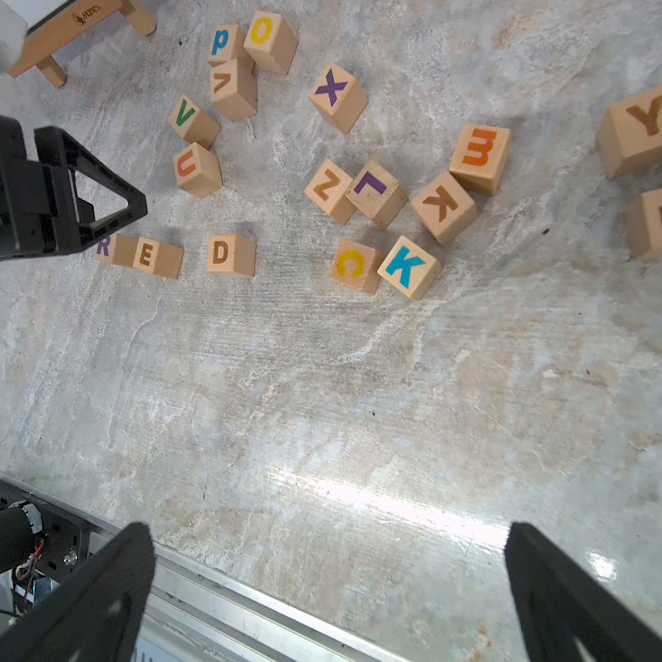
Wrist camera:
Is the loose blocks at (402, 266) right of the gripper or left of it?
Right.
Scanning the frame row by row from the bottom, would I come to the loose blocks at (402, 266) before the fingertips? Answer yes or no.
No.
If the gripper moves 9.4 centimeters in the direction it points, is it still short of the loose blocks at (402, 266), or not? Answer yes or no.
Yes.
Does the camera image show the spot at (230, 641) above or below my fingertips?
Below.
